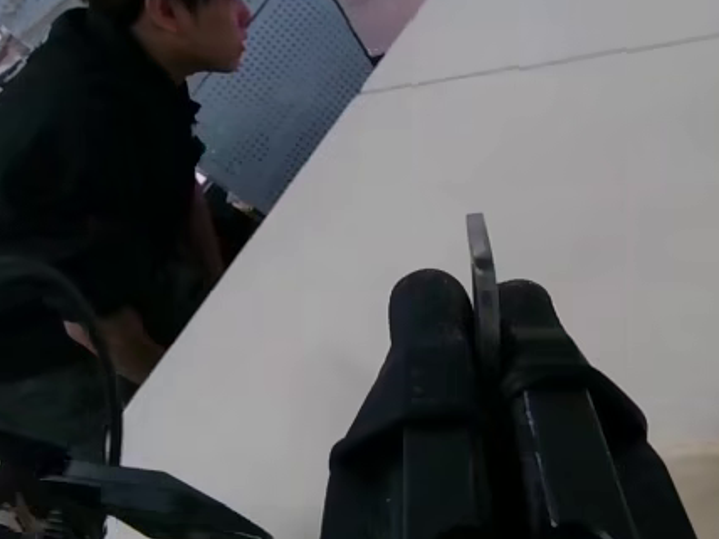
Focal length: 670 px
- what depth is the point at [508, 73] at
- Approximately 38.5cm.
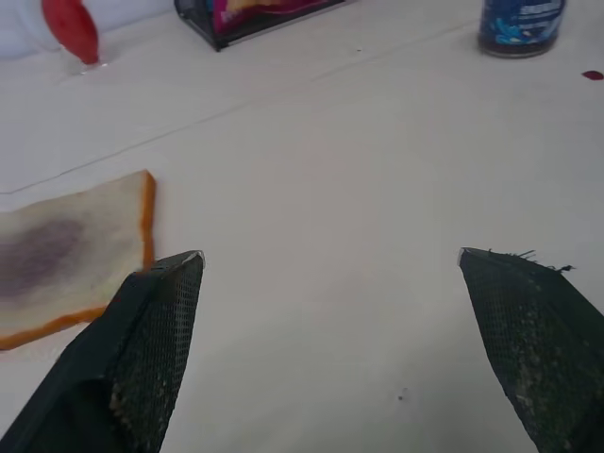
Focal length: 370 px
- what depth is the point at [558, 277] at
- Approximately 7.2cm.
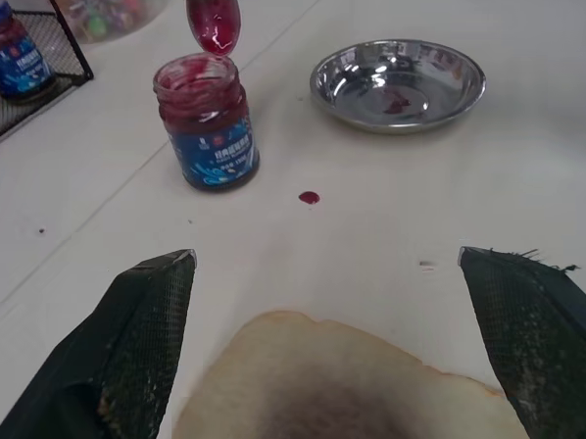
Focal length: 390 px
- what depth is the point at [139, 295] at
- Approximately 7.1cm.
